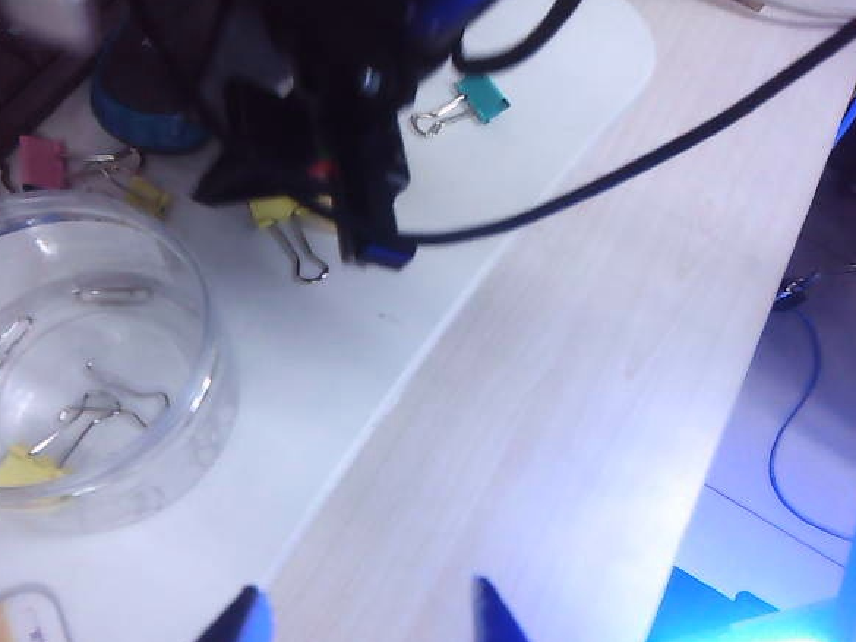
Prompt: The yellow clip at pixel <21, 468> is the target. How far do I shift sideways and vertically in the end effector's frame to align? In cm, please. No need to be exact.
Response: 13 cm to the left, 7 cm down

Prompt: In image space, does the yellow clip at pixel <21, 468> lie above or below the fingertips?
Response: above

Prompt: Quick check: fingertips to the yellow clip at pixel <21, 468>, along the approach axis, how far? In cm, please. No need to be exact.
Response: 11 cm

